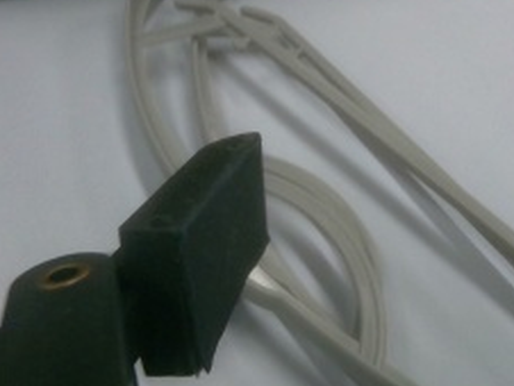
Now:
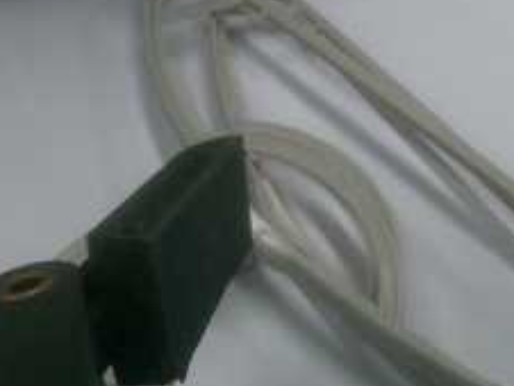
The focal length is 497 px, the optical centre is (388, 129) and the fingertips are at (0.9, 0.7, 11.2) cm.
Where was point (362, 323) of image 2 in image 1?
[345, 360]
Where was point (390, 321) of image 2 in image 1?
[372, 358]
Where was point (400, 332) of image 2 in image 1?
[381, 370]
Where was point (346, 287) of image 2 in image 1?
[329, 323]
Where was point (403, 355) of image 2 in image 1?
out of view
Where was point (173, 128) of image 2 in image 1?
[155, 153]
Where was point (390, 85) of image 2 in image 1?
[370, 111]
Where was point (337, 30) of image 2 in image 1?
[319, 53]
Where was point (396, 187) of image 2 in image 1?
[378, 218]
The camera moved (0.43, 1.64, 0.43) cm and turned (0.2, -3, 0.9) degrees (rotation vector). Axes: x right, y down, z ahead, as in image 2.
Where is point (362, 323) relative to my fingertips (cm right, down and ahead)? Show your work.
Match in image 1: (345, 360)
Lens distortion: small
Without the rotation = (345, 360) rotated by (-0.2, 3, -0.9) degrees = (375, 362)
Shift in y = 362 − 323 = 39 px
Pixels from centre = 362 − 129 = 233 px
Depth = (focal length × move down − pixels from centre × move ahead) / shift = (497 × 1.64 − 233 × 0.43) / 39 = (815.08 − 100.19) / 39 = 714.89 / 39 = 18.3 cm
Right of the camera = (x − centre x) × depth / focal length = (362 − 388) × 18.3 / 497 = -1.0 cm
Down from the camera = (y − centre y) × depth / focal length = (323 − 129) × 18.3 / 497 = 7.1 cm
From the fingertips = (right, down, depth) − fingertips = (-1.0, 7.1, 18.3) − (0.9, 0.7, 11.2) = (-1.9, 6.4, 7.1) cm
Between the fingers? no
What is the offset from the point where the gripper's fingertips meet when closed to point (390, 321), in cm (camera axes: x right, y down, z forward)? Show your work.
Match in image 1: (372, 358)
Lens distortion: small
Without the rotation = (372, 358) rotated by (-0.2, 3, -0.9) degrees = (402, 360)
Shift in y = 360 − 321 = 39 px
Pixels from centre = 360 − 129 = 231 px
Depth = (focal length × move down − pixels from centre × move ahead) / shift = (497 × 1.64 − 231 × 0.43) / 39 = (815.08 − 99.33) / 39 = 715.75 / 39 = 18.4 cm
Right of the camera = (x − centre x) × depth / focal length = (390 − 388) × 18.4 / 497 = 0.1 cm
Down from the camera = (y − centre y) × depth / focal length = (321 − 129) × 18.4 / 497 = 7.1 cm
From the fingertips = (right, down, depth) − fingertips = (0.1, 7.1, 18.4) − (0.9, 0.7, 11.2) = (-0.8, 6.4, 7.2) cm
Between the fingers? no
